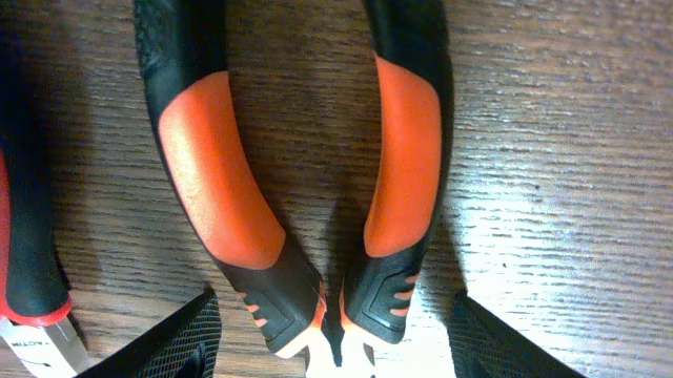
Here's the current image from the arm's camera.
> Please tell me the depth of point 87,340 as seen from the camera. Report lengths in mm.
about 105 mm
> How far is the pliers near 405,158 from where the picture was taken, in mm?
about 63 mm
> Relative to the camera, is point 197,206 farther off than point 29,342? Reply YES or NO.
NO
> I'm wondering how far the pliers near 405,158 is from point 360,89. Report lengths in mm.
about 19 mm
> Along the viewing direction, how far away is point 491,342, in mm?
about 70 mm
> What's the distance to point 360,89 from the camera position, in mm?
about 72 mm
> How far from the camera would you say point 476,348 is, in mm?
about 76 mm
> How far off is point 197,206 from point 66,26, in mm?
about 46 mm
